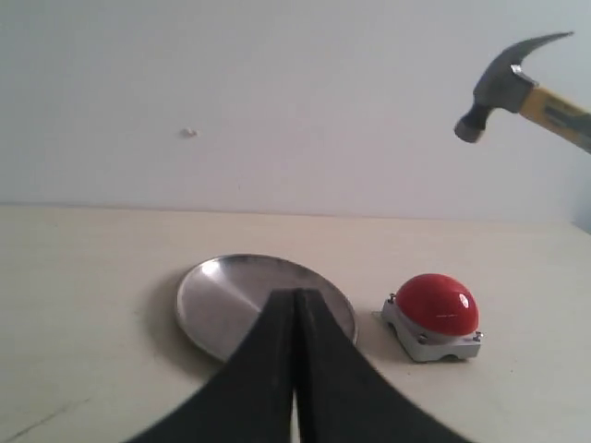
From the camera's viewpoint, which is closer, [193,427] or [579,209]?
[193,427]

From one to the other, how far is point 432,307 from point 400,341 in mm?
57

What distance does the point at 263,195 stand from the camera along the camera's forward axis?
0.745m

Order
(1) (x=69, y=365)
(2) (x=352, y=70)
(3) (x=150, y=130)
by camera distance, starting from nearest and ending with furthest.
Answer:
(1) (x=69, y=365), (3) (x=150, y=130), (2) (x=352, y=70)

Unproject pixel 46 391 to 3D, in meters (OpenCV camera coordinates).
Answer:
(-0.194, 0.150, 0.361)

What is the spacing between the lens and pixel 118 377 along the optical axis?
1.276ft

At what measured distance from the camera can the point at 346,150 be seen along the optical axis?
0.760m

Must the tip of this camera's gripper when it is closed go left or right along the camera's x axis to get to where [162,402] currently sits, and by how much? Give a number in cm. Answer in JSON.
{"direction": "left", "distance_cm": 10.9}

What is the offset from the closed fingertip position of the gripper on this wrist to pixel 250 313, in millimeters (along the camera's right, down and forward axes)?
(-49, 92, 384)

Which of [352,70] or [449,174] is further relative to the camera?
[449,174]

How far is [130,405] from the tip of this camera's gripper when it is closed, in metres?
0.308

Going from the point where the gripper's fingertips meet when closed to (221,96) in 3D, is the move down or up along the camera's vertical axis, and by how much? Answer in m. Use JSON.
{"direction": "up", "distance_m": 0.180}

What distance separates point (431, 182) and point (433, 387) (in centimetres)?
46.9

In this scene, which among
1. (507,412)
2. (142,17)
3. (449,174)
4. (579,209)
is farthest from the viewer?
(579,209)

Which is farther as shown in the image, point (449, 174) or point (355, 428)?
point (449, 174)

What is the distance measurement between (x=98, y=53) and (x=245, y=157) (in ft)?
0.797

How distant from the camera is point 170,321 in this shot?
1.530ft

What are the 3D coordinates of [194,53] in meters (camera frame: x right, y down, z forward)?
(-0.132, -0.196, 0.607)

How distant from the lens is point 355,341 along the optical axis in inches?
19.11

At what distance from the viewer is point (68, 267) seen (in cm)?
51.4

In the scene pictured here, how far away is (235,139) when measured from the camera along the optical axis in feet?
2.240

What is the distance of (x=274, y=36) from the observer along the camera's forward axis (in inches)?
24.87

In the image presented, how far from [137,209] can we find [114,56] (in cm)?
21.9

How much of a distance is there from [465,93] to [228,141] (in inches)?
16.49

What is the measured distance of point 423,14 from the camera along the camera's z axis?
0.691 meters

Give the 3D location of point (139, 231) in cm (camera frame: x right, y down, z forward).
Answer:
(-20.9, 4.1, 62.0)

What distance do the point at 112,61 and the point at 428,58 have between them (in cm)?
47.3
